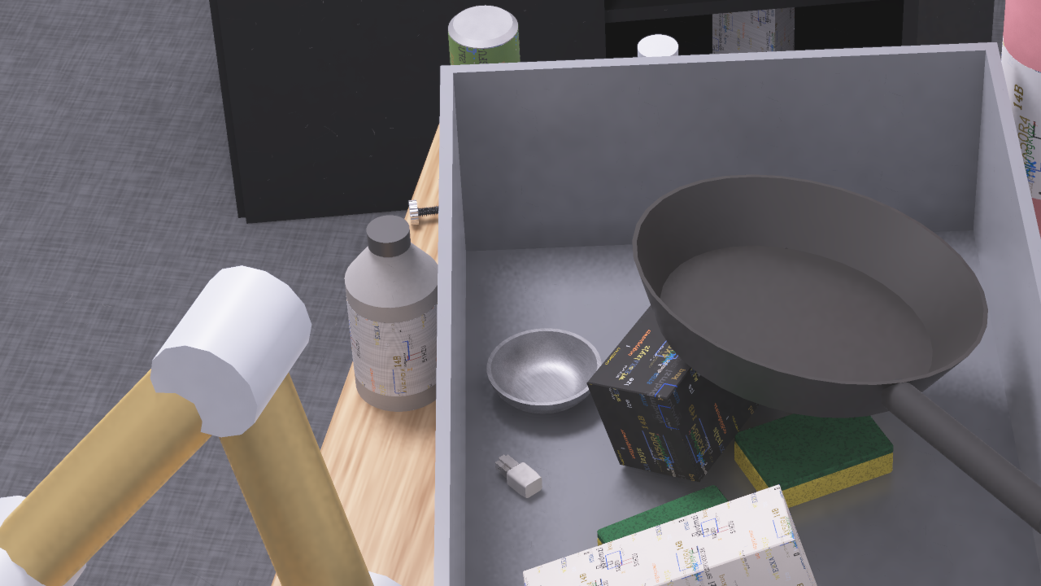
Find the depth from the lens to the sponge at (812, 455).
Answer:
Roughly 2.07 m.
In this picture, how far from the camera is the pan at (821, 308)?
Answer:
Roughly 2.05 m.
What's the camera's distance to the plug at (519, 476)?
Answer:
Roughly 2.09 m.
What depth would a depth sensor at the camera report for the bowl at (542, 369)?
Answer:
Roughly 2.18 m.
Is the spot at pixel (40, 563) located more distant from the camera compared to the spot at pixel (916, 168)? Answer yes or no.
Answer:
No.
